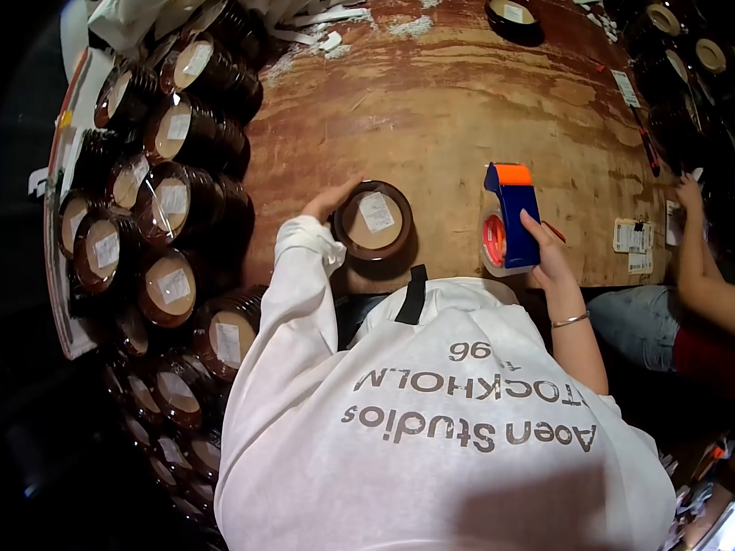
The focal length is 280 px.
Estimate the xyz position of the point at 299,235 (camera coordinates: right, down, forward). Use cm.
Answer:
(-9.2, -5.4, 37.1)

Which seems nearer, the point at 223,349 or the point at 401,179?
the point at 223,349

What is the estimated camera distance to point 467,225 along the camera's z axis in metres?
0.56

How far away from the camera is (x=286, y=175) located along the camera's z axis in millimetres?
593

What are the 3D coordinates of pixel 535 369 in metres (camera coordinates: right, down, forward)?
(0.157, 0.090, 0.222)

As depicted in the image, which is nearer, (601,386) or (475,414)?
(475,414)

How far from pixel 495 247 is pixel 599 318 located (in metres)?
0.49

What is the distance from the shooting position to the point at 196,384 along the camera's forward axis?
39.2 cm

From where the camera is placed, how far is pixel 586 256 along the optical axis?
518 millimetres

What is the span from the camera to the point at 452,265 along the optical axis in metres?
0.57

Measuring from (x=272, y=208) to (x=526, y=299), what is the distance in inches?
23.52

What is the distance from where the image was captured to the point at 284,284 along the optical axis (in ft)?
1.07

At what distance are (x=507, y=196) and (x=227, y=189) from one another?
0.49 m

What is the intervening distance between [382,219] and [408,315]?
0.21 meters

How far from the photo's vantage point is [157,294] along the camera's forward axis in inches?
16.79

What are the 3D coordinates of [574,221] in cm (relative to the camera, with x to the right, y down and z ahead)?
(47.3, -12.8, 51.5)

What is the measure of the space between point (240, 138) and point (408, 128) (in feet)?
1.22

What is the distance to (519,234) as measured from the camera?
1.077ft

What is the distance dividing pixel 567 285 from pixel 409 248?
310 millimetres

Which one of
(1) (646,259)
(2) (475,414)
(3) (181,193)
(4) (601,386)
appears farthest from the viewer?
(1) (646,259)

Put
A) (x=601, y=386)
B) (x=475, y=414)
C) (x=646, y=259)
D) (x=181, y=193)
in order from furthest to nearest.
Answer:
1. (x=646, y=259)
2. (x=181, y=193)
3. (x=601, y=386)
4. (x=475, y=414)

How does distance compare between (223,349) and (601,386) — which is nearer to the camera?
(601,386)

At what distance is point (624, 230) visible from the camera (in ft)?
1.58
